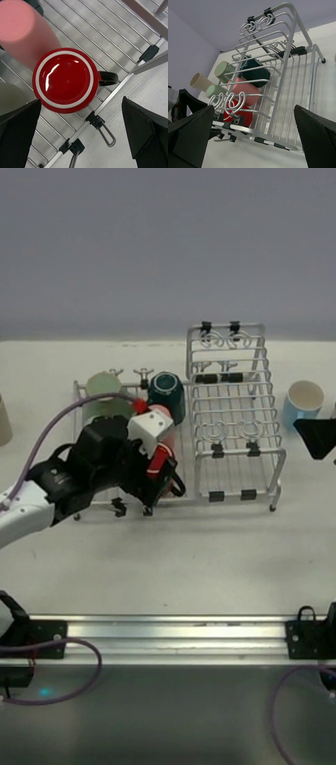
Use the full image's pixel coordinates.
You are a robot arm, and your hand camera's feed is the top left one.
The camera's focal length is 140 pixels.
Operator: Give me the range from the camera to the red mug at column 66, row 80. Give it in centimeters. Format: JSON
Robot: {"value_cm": 16.6}
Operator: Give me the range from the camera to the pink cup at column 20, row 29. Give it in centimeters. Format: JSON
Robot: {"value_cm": 14.9}
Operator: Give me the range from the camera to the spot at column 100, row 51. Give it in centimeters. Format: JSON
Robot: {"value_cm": 30.0}
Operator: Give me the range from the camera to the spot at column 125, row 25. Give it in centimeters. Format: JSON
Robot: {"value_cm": 30.3}
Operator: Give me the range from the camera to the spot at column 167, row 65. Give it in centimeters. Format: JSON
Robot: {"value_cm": 29.4}
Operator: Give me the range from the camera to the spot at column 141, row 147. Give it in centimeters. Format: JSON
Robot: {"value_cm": 9.1}
